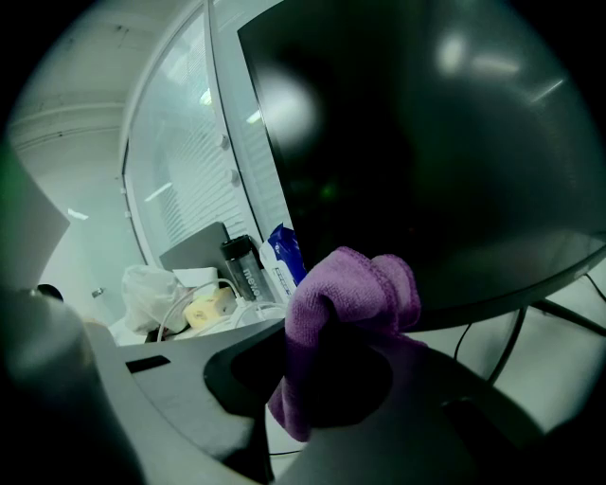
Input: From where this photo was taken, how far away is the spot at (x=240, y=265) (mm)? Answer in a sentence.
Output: Measured from the camera, the spot at (x=240, y=265) is 297 millimeters away.
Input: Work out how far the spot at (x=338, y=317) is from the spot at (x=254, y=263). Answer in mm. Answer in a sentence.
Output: The distance of the spot at (x=338, y=317) from the spot at (x=254, y=263) is about 270 millimeters.
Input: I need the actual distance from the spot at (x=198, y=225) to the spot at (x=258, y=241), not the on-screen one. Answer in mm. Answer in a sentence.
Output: The spot at (x=258, y=241) lies at a distance from the spot at (x=198, y=225) of about 276 millimeters.
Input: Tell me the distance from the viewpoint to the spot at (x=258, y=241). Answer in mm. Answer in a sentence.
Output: Along the camera's viewing axis, the spot at (x=258, y=241) is 315 millimeters out.
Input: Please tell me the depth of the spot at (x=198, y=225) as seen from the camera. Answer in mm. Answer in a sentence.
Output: The camera sees the spot at (x=198, y=225) at a depth of 416 millimeters.
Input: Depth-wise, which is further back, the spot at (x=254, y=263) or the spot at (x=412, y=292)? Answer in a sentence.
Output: Out of the spot at (x=254, y=263) and the spot at (x=412, y=292), the one further from the camera is the spot at (x=254, y=263).
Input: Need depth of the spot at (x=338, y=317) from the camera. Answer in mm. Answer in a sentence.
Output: The depth of the spot at (x=338, y=317) is 82 millimeters.
